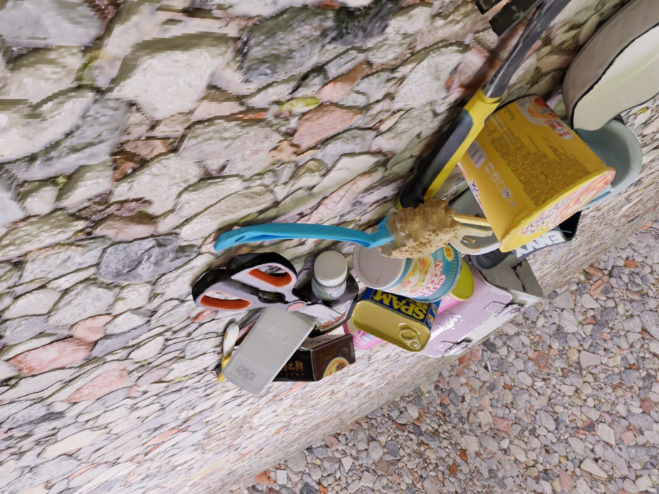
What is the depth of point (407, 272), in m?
0.706
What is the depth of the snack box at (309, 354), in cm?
86.3
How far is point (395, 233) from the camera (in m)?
0.579
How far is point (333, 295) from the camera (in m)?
0.760
